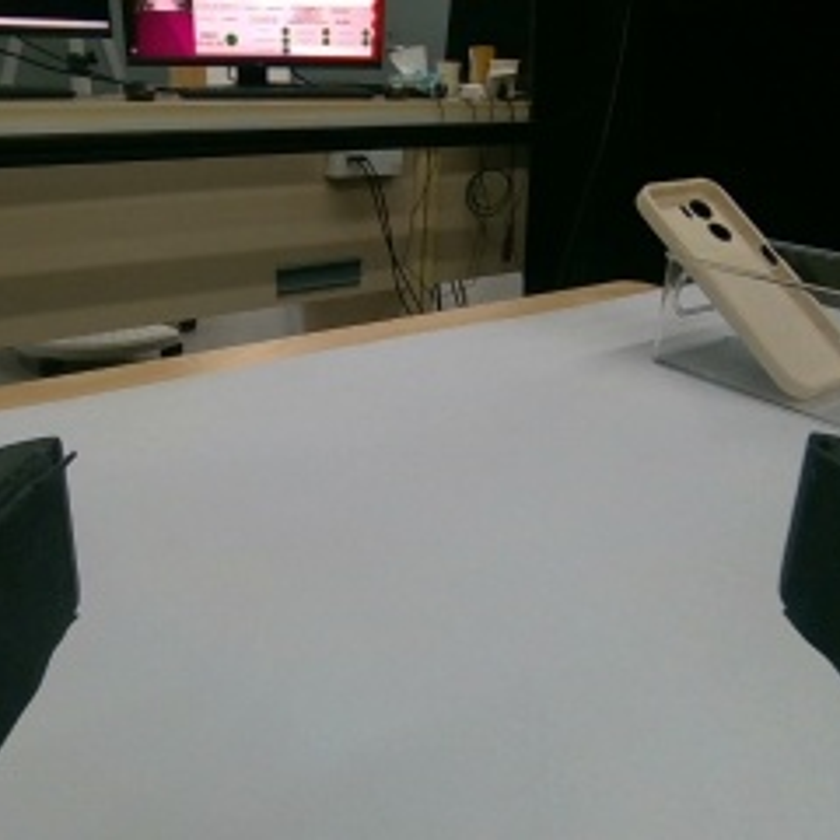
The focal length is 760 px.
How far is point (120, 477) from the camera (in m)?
0.36
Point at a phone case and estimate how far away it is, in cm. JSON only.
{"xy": [803, 351], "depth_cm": 44.1}
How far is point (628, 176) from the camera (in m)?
1.34
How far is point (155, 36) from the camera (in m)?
1.68
